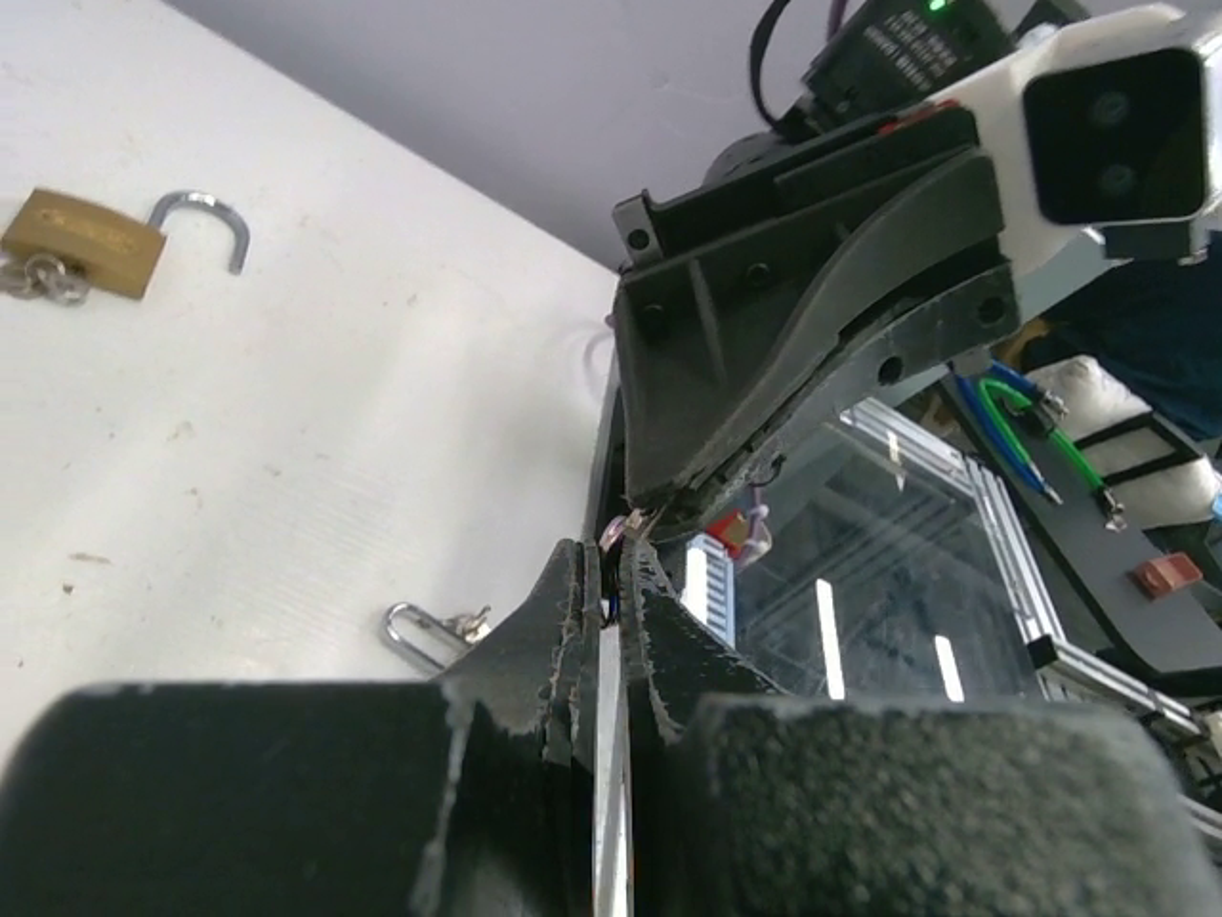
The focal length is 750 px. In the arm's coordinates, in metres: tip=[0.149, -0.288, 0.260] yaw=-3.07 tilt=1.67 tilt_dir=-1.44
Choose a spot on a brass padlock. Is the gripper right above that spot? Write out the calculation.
Brass padlock: pixel (96, 239)
Going straight down, the gripper lands at: (612, 556)
Error right in the picture ≈ -0.212 m
Error up in the picture ≈ 0.284 m
Picture right, in the arm's axes = (cos(yaw), sin(yaw)) = (cos(-3.07), sin(-3.07)) = (-0.997, -0.072)
Picture up, in the arm's axes = (-sin(yaw), cos(yaw)) = (0.072, -0.997)
Move = error right * picture right + error up * picture up = -0.212 * (-0.997, -0.072) + 0.284 * (0.072, -0.997) = (0.232, -0.268) m
Goal = tip + move = (0.149, -0.288) + (0.232, -0.268) = (0.381, -0.556) m
Distance to move = sqrt(0.232^2 + (-0.268)^2) = 0.354 m
Lined up (within 0.02 m)? 0.354 >= 0.02, so no
